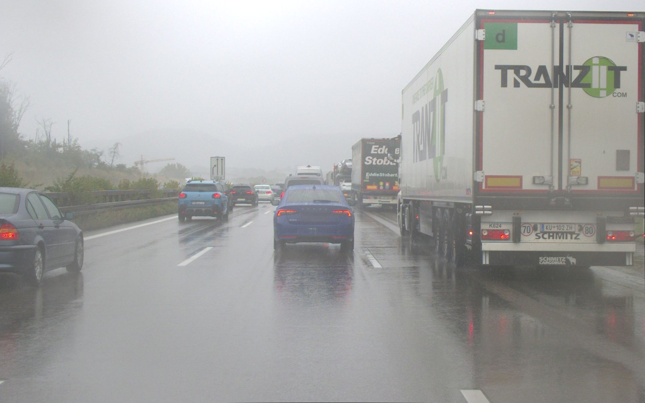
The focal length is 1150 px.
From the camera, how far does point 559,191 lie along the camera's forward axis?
16931 millimetres

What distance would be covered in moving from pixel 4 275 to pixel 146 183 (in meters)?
35.2

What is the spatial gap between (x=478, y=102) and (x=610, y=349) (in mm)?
7112

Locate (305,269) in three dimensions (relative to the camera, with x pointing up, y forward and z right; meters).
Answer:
(-1.49, 24.12, -0.30)

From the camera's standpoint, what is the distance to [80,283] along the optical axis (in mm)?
15509

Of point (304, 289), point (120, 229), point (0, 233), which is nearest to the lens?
point (0, 233)

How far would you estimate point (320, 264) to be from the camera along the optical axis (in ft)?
78.9

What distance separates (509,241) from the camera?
55.6ft

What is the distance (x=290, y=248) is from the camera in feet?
79.1

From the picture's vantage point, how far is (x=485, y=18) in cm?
1716

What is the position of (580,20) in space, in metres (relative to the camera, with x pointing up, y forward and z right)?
(2.58, 16.87, 3.81)

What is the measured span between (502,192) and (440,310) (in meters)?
1.94

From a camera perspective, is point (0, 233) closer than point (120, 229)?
Yes

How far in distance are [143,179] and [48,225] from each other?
33.6 metres

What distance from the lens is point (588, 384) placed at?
1689 centimetres

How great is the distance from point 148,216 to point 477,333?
29514mm

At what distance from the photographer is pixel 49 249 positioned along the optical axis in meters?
15.5

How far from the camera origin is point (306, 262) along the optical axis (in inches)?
950

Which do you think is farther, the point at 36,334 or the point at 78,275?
the point at 78,275

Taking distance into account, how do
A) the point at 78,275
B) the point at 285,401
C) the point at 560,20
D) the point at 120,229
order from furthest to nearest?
the point at 120,229
the point at 78,275
the point at 560,20
the point at 285,401

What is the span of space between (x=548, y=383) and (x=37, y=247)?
7.56 meters

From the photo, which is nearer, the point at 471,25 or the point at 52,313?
the point at 52,313

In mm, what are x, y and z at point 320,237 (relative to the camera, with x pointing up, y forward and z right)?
(-839, 24156, 2)
